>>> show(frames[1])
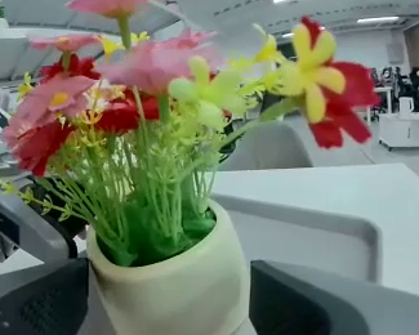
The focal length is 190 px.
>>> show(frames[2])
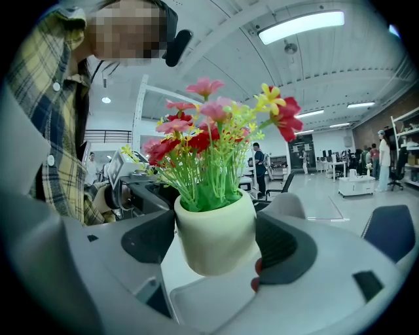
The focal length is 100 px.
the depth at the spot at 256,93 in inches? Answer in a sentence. Relative to the camera, the spot at 256,93 sits at a depth of 102.0in.
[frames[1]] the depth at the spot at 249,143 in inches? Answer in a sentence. The photo places the spot at 249,143 at a depth of 37.4in.
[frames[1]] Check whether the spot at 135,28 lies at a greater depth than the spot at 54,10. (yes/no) Yes
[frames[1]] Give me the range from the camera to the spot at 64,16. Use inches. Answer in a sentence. The range from the camera to the spot at 64,16 is 37.6in.
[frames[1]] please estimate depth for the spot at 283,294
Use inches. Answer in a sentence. As far as I can tell, the spot at 283,294 is 2.7in from the camera.
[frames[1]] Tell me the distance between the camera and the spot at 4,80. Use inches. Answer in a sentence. The spot at 4,80 has a depth from the camera of 28.3in.
